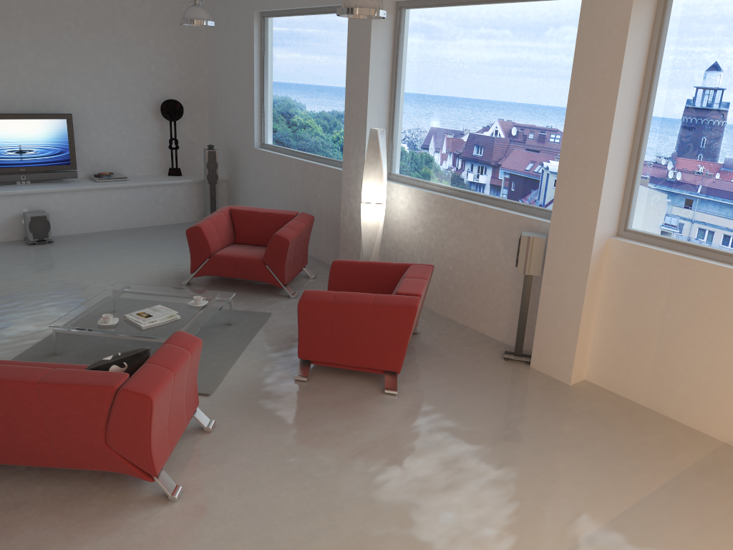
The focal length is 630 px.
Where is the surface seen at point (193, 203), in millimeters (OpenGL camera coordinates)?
(-2618, 1079, -9615)

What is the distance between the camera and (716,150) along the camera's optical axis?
4258 mm

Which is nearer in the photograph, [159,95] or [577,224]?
[577,224]

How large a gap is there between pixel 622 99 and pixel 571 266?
4.18 feet

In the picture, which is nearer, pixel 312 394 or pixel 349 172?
pixel 312 394

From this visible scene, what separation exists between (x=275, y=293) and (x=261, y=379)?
2.00m

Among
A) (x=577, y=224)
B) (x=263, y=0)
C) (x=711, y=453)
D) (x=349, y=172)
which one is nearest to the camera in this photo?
(x=711, y=453)

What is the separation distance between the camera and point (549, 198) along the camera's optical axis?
5366mm

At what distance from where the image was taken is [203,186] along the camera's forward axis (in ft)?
31.6

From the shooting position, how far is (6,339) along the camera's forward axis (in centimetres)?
538

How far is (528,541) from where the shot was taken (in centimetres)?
334

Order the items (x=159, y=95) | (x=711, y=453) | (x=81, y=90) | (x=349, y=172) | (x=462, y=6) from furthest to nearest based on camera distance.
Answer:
1. (x=159, y=95)
2. (x=81, y=90)
3. (x=349, y=172)
4. (x=462, y=6)
5. (x=711, y=453)

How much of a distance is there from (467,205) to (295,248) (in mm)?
1959

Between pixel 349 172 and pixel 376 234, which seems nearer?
pixel 376 234

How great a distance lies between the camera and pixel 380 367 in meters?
4.86

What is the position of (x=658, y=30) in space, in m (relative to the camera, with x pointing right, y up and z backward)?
(2.03, 1.70, -4.41)

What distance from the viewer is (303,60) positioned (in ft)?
26.0

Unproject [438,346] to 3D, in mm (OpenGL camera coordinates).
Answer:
(644, -644, -5681)

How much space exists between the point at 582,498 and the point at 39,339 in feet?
14.7

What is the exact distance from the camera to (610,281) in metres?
4.88

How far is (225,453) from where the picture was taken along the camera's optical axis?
156 inches

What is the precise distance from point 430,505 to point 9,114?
750cm

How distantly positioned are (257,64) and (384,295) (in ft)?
17.1
